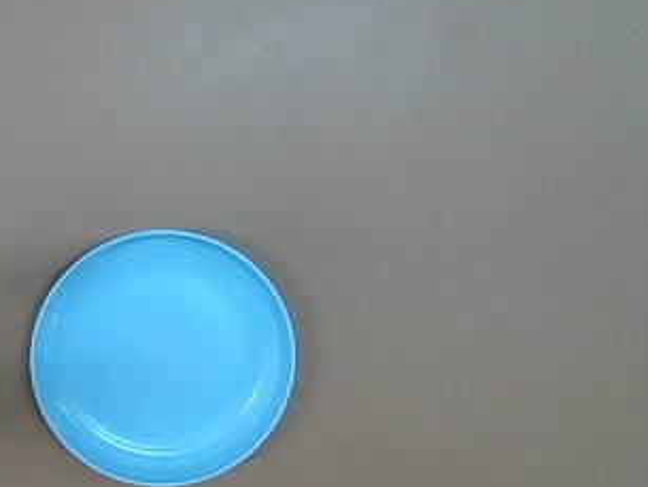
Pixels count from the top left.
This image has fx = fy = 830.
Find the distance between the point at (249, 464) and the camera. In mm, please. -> Maybe 646 mm.
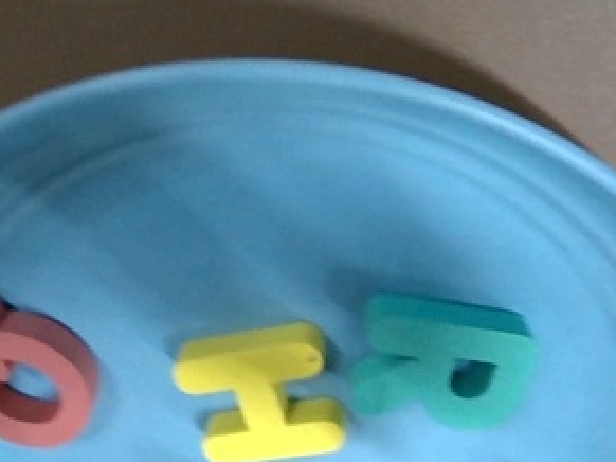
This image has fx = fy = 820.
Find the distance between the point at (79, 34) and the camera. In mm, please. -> Maybe 146 mm.
